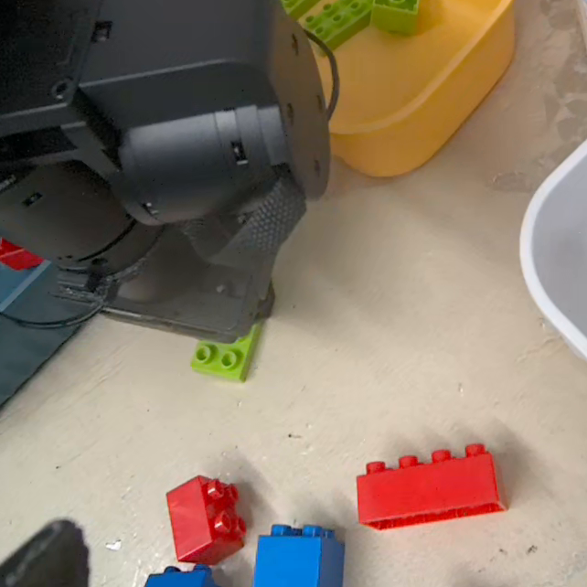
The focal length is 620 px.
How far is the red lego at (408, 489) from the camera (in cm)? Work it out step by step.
True size ≈ 6.6 cm
Edge pixels: (357, 498), (495, 476)
Apparent size = √((495 − 357)² + (498 − 476)²) = 140 px
Distance from the camera = focal length × true size ÷ apparent size = 620 × 6.6 ÷ 140 = 29.2 cm
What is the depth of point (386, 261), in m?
0.379
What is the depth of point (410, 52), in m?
0.453
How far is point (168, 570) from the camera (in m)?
0.303
